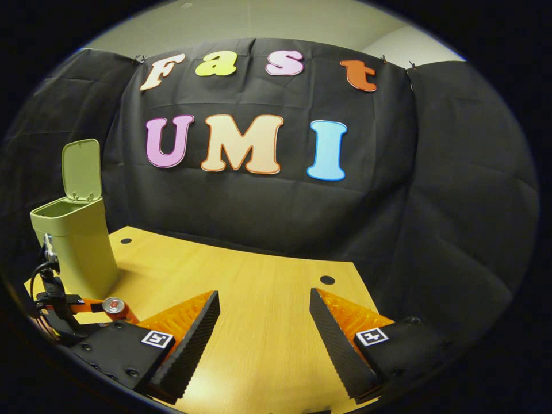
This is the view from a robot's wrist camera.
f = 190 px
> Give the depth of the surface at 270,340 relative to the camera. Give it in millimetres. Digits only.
313
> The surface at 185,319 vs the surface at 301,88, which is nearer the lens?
surface at 185,319
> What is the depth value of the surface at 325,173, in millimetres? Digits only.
792
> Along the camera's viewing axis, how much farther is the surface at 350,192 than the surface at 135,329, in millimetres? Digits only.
739
